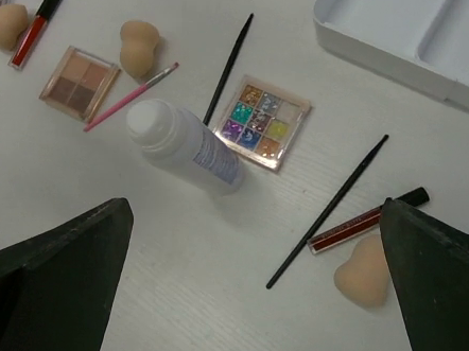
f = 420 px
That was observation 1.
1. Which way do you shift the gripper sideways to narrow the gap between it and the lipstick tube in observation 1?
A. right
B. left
B
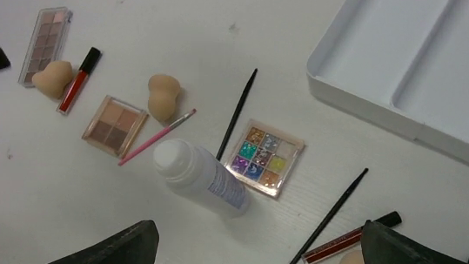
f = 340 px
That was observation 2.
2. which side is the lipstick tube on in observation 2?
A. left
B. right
A
